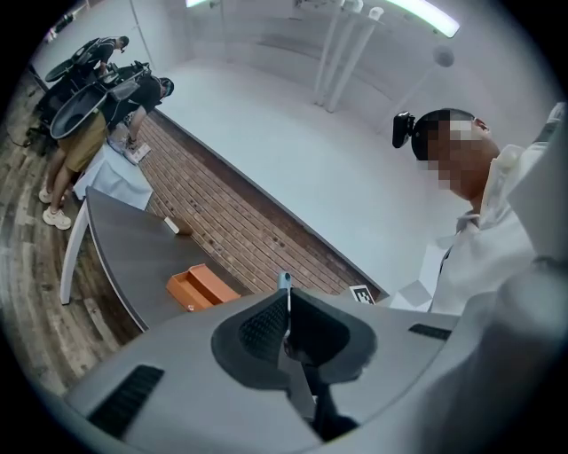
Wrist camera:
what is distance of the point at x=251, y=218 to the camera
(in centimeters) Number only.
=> 107.6
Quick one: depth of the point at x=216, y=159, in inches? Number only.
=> 45.2
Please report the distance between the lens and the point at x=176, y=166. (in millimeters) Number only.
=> 1093
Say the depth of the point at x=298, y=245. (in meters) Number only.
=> 1.079
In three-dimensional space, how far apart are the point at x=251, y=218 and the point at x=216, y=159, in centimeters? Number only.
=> 71.9
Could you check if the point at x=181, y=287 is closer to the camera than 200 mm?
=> No.
